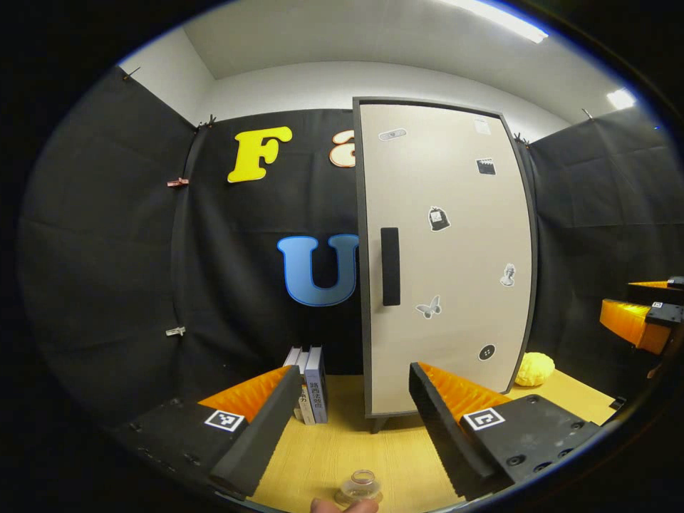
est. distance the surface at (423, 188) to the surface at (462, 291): 23.9 centimeters
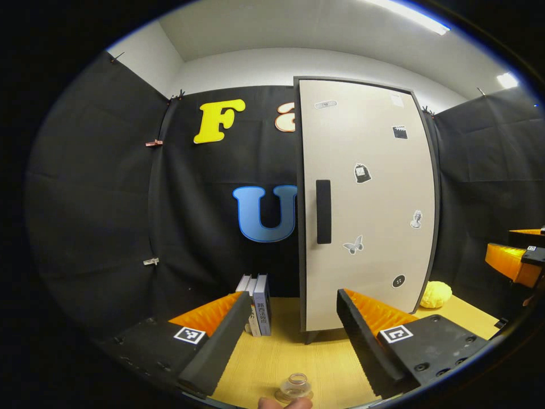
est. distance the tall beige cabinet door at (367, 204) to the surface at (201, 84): 128.1 centimeters
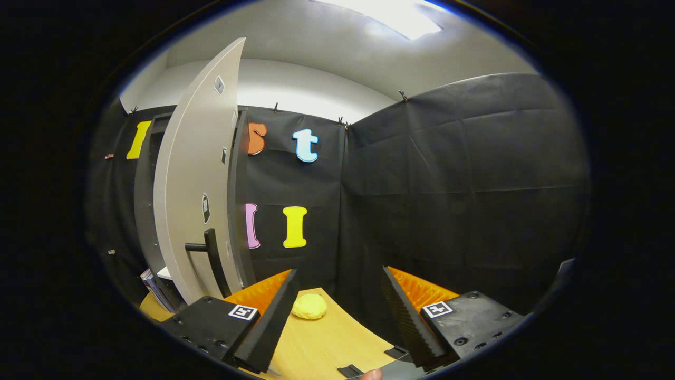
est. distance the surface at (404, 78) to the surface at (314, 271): 231.4 centimeters
